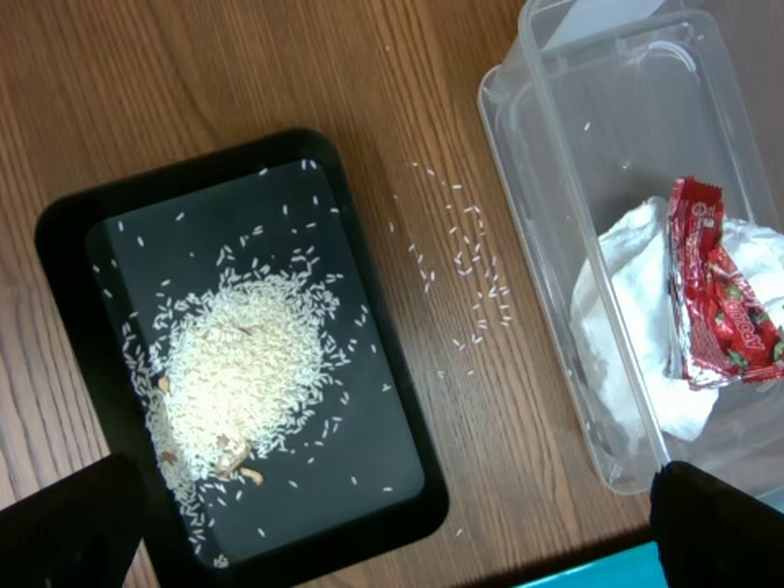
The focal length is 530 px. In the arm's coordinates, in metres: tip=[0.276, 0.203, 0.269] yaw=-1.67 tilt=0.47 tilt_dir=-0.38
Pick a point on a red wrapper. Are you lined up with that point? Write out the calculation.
Red wrapper: at (729, 345)
Spot straight below the gripper: (346, 342)
Offset right in the image ≈ 0.238 m
Offset up in the image ≈ 0.003 m
Image right, in the arm's axes = (cos(yaw), sin(yaw)) = (cos(-1.67), sin(-1.67)) = (-0.099, -0.995)
Image up, in the arm's axes = (-sin(yaw), cos(yaw)) = (0.995, -0.099)
Move = offset right · image right + offset up · image up = 0.238 · (-0.099, -0.995) + 0.003 · (0.995, -0.099) = (-0.021, -0.237) m
Target = tip + move = (0.276, 0.203) + (-0.021, -0.237) = (0.255, -0.034) m
Distance to move = √((-0.021)² + (-0.237)²) = 0.238 m
Lined up (within 0.02 m)? 0.238 ≥ 0.02, so no
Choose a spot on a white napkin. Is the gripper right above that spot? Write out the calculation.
White napkin: at (779, 263)
Spot straight below the gripper: (346, 342)
Offset right in the image ≈ 0.279 m
Offset up in the image ≈ 0.055 m
Image right, in the arm's axes = (cos(yaw), sin(yaw)) = (cos(-1.67), sin(-1.67)) = (-0.099, -0.995)
Image up, in the arm's axes = (-sin(yaw), cos(yaw)) = (0.995, -0.099)
Move = offset right · image right + offset up · image up = 0.279 · (-0.099, -0.995) + 0.055 · (0.995, -0.099) = (0.027, -0.283) m
Target = tip + move = (0.276, 0.203) + (0.027, -0.283) = (0.303, -0.080) m
Distance to move = √(0.027² + (-0.283)²) = 0.284 m
Lined up (within 0.02 m)? 0.284 ≥ 0.02, so no
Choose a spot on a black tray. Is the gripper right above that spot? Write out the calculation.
Black tray: at (337, 521)
Spot straight below the gripper: (346, 342)
Offset right in the image ≈ -0.006 m
Offset up in the image ≈ -0.126 m
Image right, in the arm's axes = (cos(yaw), sin(yaw)) = (cos(-1.67), sin(-1.67)) = (-0.099, -0.995)
Image up, in the arm's axes = (-sin(yaw), cos(yaw)) = (0.995, -0.099)
Move = offset right · image right + offset up · image up = -0.006 · (-0.099, -0.995) + (-0.126) · (0.995, -0.099) = (-0.125, 0.018) m
Target = tip + move = (0.276, 0.203) + (-0.125, 0.018) = (0.151, 0.221) m
Distance to move = √((-0.125)² + 0.018²) = 0.126 m
Lined up (within 0.02 m)? 0.126 ≥ 0.02, so no
